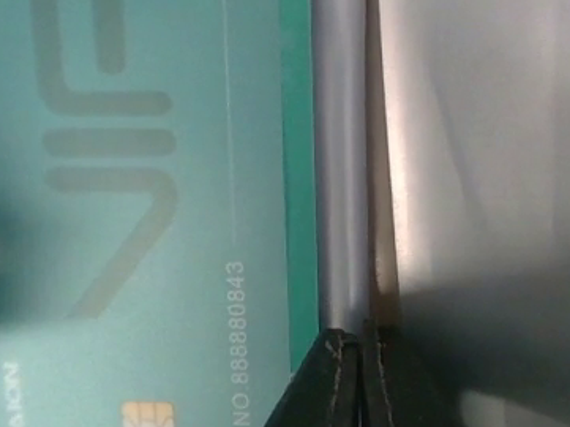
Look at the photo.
how far is the teal-green credit card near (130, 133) away from the gripper tips
Use millimeters. No need to be exact.
50
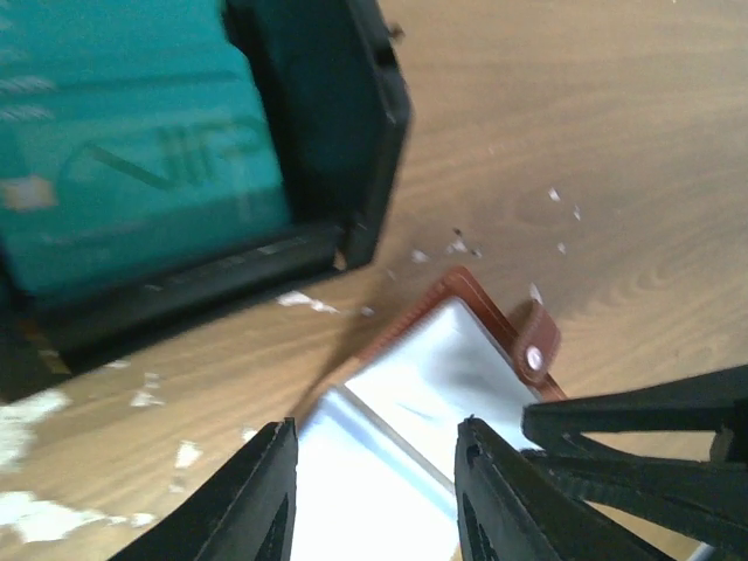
how far is the teal credit card near (138, 163) away from the gripper tips
Use millimeters. No need to be exact.
117
